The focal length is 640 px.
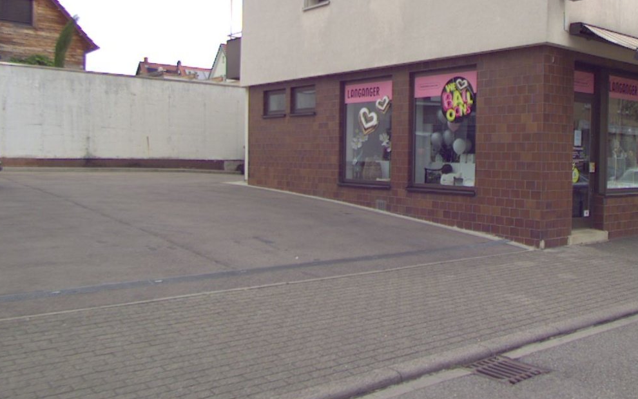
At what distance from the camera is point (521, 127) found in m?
10.1

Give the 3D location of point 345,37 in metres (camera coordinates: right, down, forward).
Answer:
(0.57, -3.32, 13.44)

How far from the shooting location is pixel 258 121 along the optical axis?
54.8 ft

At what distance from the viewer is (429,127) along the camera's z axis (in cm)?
1268

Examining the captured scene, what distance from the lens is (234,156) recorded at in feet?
79.2

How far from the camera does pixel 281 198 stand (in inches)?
535

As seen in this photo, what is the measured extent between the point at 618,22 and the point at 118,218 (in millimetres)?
8964

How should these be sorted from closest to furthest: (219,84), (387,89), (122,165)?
(387,89) → (122,165) → (219,84)

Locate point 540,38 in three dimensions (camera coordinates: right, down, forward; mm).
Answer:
(3416, -2381, 9511)

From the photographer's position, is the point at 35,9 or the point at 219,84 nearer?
the point at 219,84

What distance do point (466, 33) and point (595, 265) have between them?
4.40m

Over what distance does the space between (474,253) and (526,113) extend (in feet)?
8.30

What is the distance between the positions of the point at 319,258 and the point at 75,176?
11735 millimetres

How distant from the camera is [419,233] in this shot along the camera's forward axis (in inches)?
410

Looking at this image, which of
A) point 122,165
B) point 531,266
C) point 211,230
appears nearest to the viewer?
point 531,266

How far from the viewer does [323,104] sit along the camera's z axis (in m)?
14.4

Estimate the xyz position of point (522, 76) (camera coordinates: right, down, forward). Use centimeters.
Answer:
(328, -190, 1001)

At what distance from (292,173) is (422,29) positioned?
5248 mm

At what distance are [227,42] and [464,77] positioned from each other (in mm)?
9315

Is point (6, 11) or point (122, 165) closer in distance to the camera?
point (122, 165)

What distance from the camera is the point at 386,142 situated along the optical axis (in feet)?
42.8

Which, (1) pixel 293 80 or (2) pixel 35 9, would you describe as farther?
(2) pixel 35 9

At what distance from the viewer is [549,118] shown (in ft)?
32.1
